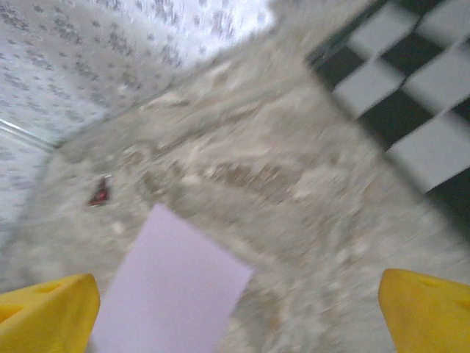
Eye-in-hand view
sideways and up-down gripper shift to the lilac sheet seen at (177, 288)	Left by 66 mm and down by 178 mm
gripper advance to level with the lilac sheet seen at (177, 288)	167 mm
